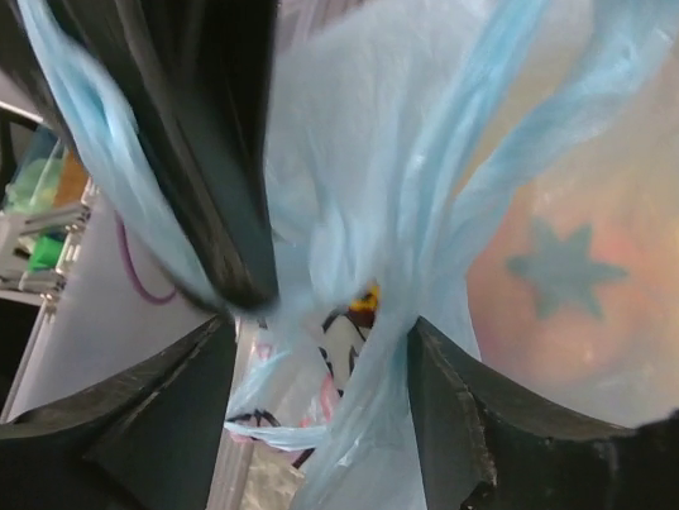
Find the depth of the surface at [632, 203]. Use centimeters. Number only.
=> 28.0
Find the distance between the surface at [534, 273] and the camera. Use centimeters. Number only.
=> 30.1
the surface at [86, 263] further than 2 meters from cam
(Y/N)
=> N
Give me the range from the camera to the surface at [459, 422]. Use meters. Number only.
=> 0.081
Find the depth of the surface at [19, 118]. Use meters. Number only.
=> 1.728
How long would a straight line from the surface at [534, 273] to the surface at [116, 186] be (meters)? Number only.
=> 0.274
